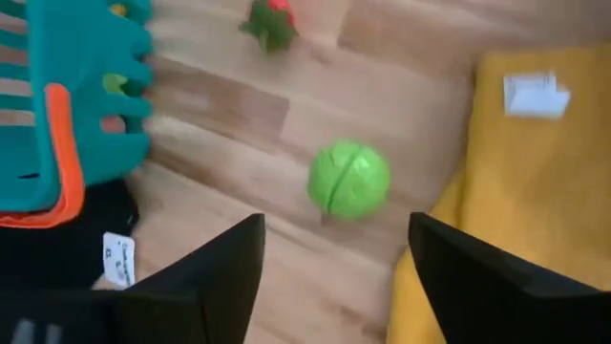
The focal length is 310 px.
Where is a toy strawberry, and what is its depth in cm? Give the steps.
Position in the image: (270, 24)
Endpoints: (241, 26), (294, 26)
Size in the image = 294 - 241 = 53 px
Actual size ≈ 3.5 cm
Distance from the camera = focal length · actual size / size in the image = 310 · 3.5 / 53 = 20.5 cm
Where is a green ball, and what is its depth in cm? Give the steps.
Position in the image: (348, 182)
Endpoints: (310, 170), (387, 189)
Size in the image = √((387 - 310)² + (189 - 170)²) = 79 px
Actual size ≈ 4.9 cm
Distance from the camera = focal length · actual size / size in the image = 310 · 4.9 / 79 = 19.2 cm
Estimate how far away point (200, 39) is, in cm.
24.4
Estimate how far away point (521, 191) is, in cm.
18.0
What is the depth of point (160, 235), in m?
0.271
